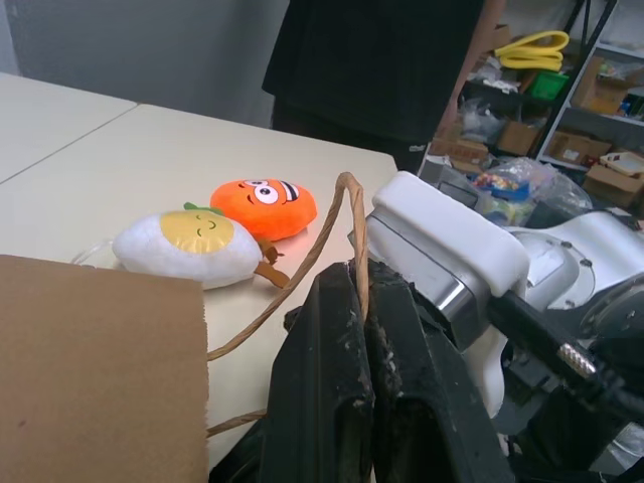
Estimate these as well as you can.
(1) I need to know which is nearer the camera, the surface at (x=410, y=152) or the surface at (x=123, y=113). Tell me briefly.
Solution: The surface at (x=123, y=113) is the nearer one.
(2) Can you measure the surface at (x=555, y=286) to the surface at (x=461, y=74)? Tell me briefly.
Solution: approx 740 mm
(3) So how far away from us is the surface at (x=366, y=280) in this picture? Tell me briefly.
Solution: The depth is 78 mm.
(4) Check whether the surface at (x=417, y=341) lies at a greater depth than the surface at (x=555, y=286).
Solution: no
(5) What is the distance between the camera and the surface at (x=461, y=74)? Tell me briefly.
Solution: 790 mm from the camera.
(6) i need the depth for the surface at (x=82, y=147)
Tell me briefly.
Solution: About 415 mm.
